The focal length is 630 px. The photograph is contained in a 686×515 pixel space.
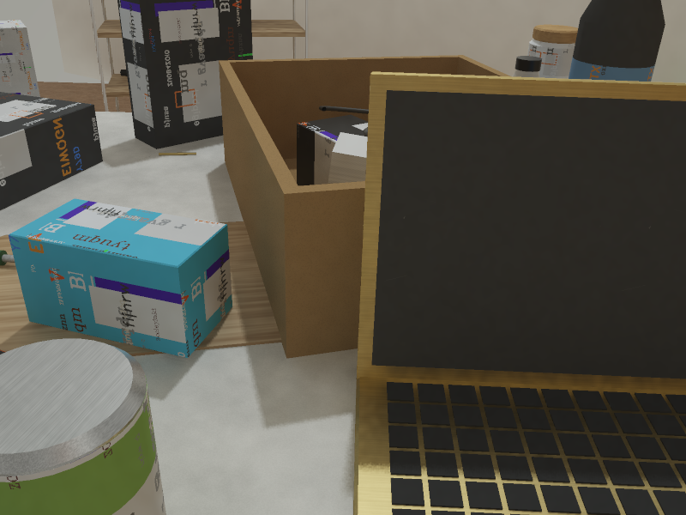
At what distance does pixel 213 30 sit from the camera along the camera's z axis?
79.3cm

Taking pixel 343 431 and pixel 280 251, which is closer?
pixel 343 431

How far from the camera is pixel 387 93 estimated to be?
0.34 metres

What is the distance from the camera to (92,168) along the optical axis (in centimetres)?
73.4

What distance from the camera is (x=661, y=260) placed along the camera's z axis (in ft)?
1.20

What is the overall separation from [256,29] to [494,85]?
2.15m

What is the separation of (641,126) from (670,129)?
16 mm

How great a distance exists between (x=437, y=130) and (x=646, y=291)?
15.7 centimetres

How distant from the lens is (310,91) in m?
0.74

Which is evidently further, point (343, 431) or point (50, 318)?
point (50, 318)

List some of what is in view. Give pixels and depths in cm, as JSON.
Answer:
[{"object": "box", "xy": [125, 275], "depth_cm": 40.4}]

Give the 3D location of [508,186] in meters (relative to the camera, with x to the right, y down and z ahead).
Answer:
(0.093, -0.040, 0.353)

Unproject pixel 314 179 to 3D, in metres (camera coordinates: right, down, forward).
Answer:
(-0.030, -0.082, 0.666)

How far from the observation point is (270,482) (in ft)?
1.09

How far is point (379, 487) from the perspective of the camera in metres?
0.32

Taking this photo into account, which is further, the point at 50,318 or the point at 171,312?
the point at 50,318

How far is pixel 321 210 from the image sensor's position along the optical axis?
383 millimetres

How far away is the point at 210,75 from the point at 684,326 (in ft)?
2.09
